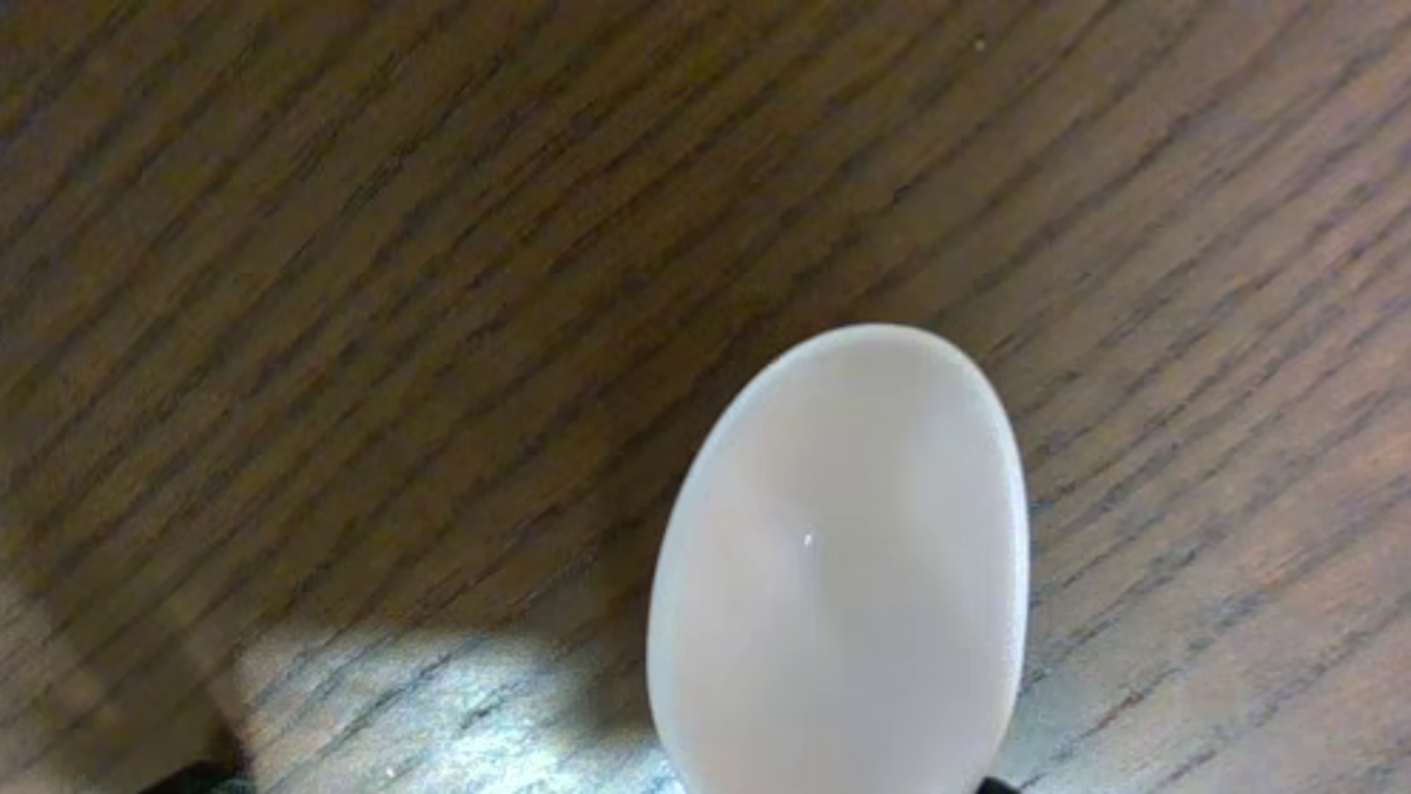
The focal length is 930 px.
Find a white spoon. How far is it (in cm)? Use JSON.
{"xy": [840, 573], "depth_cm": 7.7}
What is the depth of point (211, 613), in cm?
8.8
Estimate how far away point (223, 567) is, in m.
0.09
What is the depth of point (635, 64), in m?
0.07
